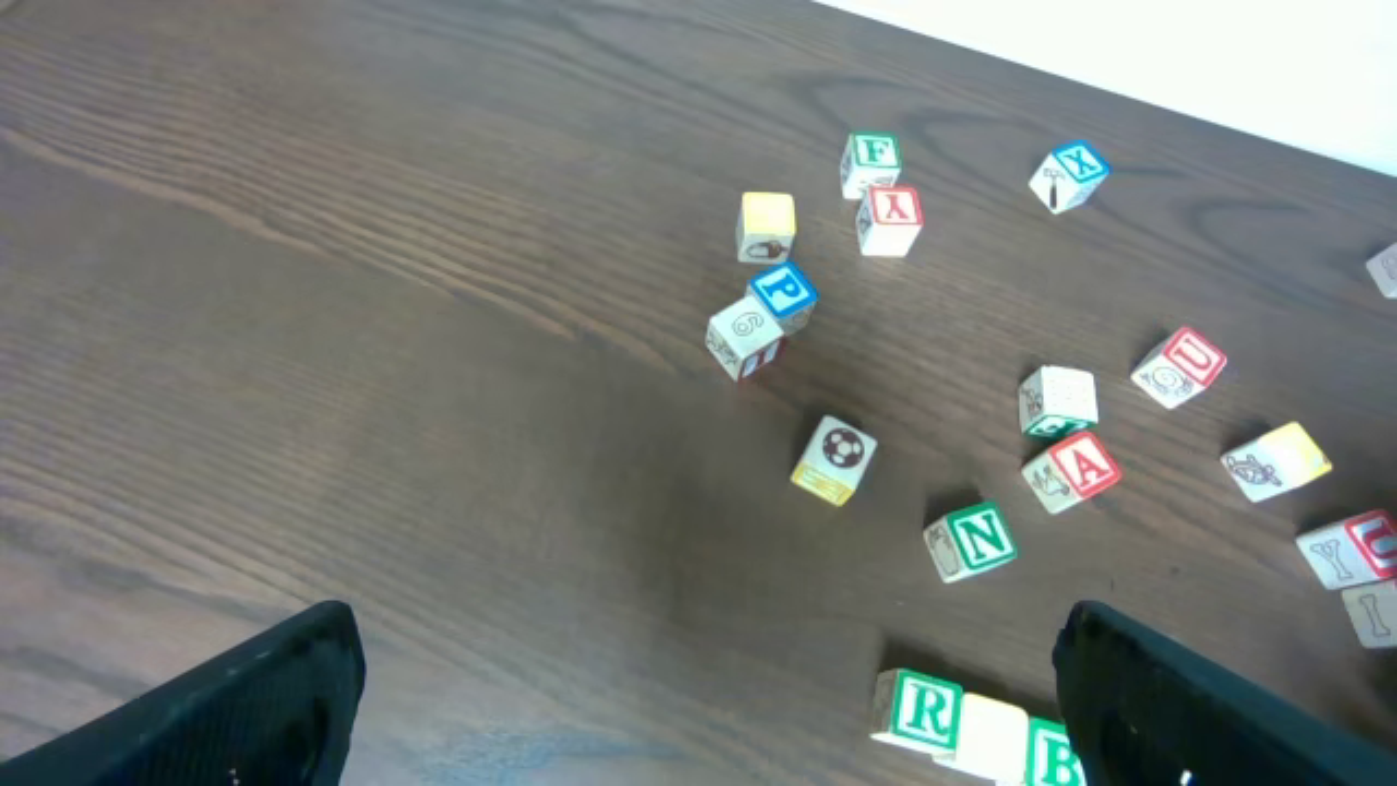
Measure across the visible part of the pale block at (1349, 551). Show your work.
Physical size ~ 3.3 cm
Opposite edges: (1343, 521), (1356, 583)
Size in pixels = sqrt((1356 - 1343)**2 + (583 - 521)**2) = 63 px
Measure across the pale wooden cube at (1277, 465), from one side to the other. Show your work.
Physical size ~ 3.1 cm
Opposite edges: (1264, 437), (1289, 490)
Size in pixels = sqrt((1289 - 1264)**2 + (490 - 437)**2) = 59 px
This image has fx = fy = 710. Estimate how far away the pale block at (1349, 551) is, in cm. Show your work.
Distance from the camera = focal length * physical size / size in pixels = 710 * 3.3 / 63 = 37.2 cm
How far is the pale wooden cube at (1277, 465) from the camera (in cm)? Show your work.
Distance from the camera = focal length * physical size / size in pixels = 710 * 3.1 / 59 = 37.3 cm
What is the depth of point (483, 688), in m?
0.322
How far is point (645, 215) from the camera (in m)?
0.447
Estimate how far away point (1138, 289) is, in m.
0.458
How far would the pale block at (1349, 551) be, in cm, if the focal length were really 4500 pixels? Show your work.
Distance from the camera = focal length * physical size / size in pixels = 4500 * 3.3 / 63 = 235.7 cm
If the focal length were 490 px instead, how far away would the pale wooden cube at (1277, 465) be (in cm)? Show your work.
Distance from the camera = focal length * physical size / size in pixels = 490 * 3.1 / 59 = 25.7 cm
